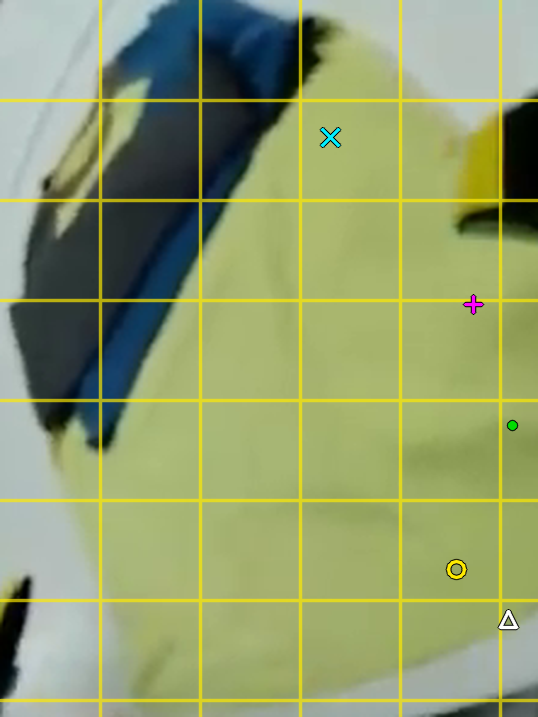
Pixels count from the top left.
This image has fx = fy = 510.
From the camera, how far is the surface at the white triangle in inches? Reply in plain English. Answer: Looks like 5.7 inches.
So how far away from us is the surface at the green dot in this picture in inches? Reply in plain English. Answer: It's about 6.1 inches away.
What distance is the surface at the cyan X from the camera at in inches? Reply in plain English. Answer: Around 8.4 inches.
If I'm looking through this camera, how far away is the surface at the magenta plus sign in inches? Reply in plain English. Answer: Estimated at 6.6 inches.
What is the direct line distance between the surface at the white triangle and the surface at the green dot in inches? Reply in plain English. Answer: Around 2.6 inches.
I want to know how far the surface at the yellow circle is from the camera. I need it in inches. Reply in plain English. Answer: The camera is 6.4 inches from the surface at the yellow circle.
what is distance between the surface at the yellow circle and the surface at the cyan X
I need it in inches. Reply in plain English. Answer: 7.2 inches
